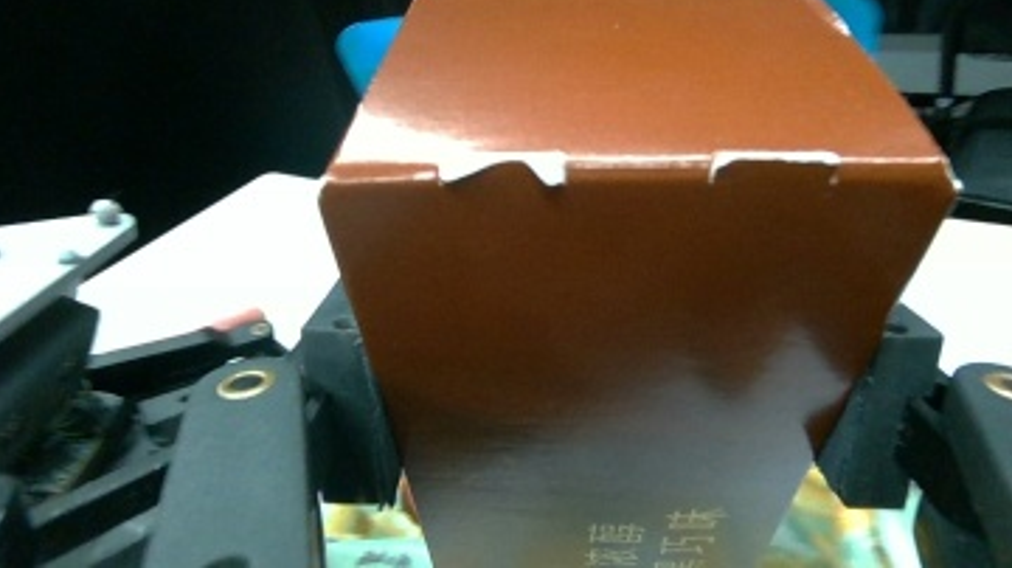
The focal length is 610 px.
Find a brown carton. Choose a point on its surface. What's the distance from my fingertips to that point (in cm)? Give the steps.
Where the fingertips would meet: pixel (587, 265), depth ≈ 11.2 cm
Brown carton: pixel (633, 316), depth ≈ 6.7 cm
Ahead = object depth - fingertip depth = 6.7 - 11.2 = -4.5 cm
Right of the fingertips ≈ 0.2 cm
Down from the fingertips ≈ 0.3 cm
Distance = sqrt(ahead^2 + right^2 + down^2) = sqrt((-4.5)^2 + 0.2^2 + 0.3^2) = 4.5 cm
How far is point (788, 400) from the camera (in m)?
0.076
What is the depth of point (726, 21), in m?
0.080
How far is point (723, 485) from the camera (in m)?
0.087
